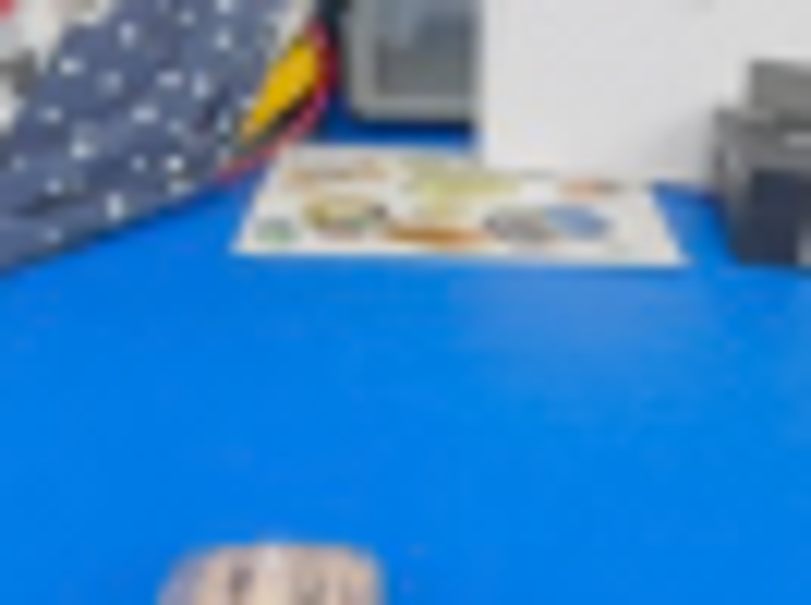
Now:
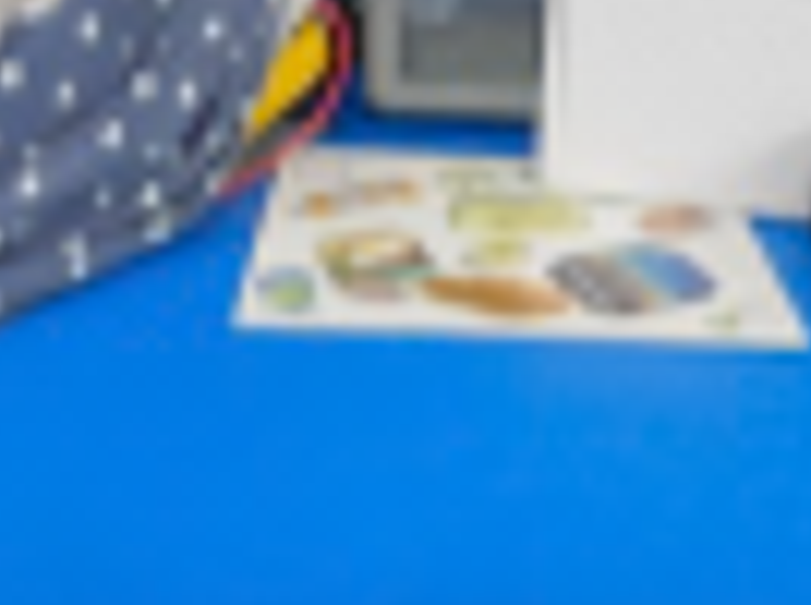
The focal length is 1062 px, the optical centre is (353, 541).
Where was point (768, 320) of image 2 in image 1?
[651, 247]
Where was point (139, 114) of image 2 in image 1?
[166, 100]
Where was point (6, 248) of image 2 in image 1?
[63, 194]
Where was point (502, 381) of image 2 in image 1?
[433, 285]
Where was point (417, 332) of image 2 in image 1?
[375, 260]
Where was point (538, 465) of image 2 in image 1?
[454, 333]
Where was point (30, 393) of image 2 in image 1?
[77, 296]
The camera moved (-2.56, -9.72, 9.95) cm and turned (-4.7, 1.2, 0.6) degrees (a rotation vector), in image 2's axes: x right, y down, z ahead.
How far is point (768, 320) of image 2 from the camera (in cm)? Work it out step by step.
Same point in image 1: (651, 247)
Lens distortion: too large to triangulate
Estimated depth ~ 37.9 cm
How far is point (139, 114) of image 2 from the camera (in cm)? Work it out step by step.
Same point in image 1: (166, 100)
Lens distortion: too large to triangulate
Estimated depth ~ 36.7 cm
